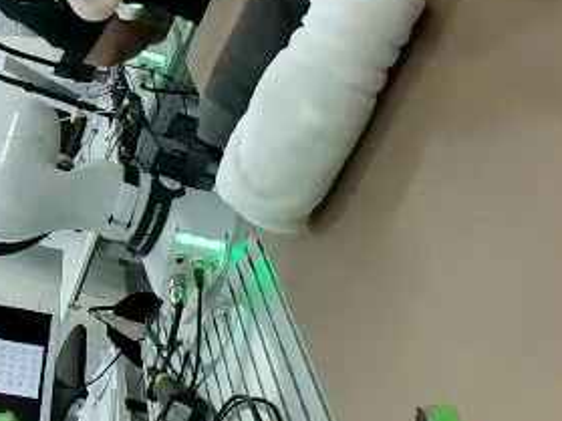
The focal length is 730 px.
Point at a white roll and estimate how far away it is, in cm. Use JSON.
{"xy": [297, 135], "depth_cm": 51.9}
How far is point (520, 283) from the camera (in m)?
0.35
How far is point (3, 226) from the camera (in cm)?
99.4
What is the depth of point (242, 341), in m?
0.99
